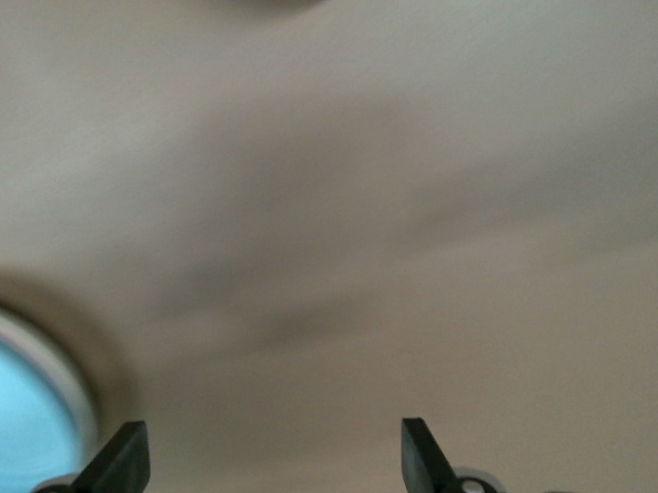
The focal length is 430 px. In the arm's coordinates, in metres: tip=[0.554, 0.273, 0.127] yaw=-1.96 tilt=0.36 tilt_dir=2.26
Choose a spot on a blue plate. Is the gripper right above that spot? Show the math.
Blue plate: pixel (3, 411)
Where the gripper would land: (321, 277)
Offset right in the picture ~ -0.241 m
Offset up in the picture ~ -0.112 m
Picture right, in the arm's axes = (cos(yaw), sin(yaw)) = (cos(-1.96), sin(-1.96)) = (-0.379, -0.925)
Picture up, in the arm's axes = (-sin(yaw), cos(yaw)) = (0.925, -0.379)
Move = offset right * picture right + offset up * picture up = -0.241 * (-0.379, -0.925) + (-0.112) * (0.925, -0.379) = (-0.012, 0.265) m
Target = tip + move = (0.554, 0.273) + (-0.012, 0.265) = (0.542, 0.538) m
Distance to move = sqrt((-0.012)**2 + 0.265**2) = 0.265 m
Lined up (within 0.02 m)? 0.265 >= 0.02, so no
